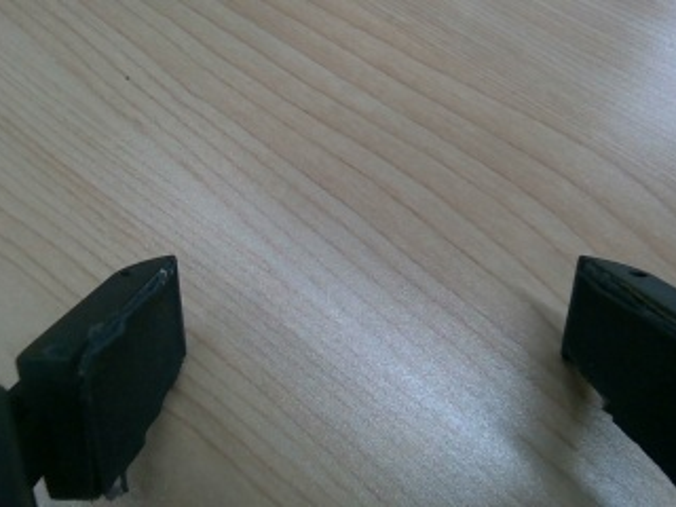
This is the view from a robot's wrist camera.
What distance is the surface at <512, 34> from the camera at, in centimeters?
About 15.1 cm.

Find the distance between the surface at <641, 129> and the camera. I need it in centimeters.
About 13.2 cm.

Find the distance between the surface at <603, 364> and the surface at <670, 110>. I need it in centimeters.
It's about 9.8 cm.

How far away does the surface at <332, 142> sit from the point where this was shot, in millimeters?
Looks like 129 mm.

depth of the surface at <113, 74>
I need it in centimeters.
I'd estimate 14.3 cm.

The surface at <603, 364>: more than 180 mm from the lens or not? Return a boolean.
false

